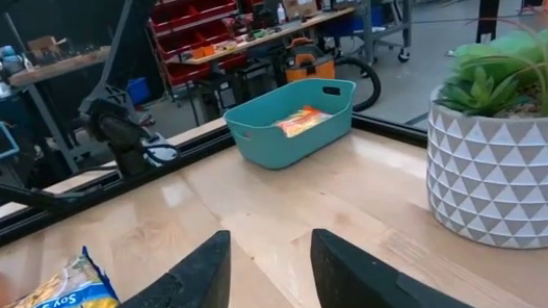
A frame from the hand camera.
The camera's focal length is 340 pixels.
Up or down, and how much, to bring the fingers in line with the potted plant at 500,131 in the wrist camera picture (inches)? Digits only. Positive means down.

-0.2

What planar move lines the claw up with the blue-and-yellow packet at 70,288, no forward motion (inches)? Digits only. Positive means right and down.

(-6.8, +6.0)

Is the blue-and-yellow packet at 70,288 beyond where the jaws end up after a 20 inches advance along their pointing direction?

no

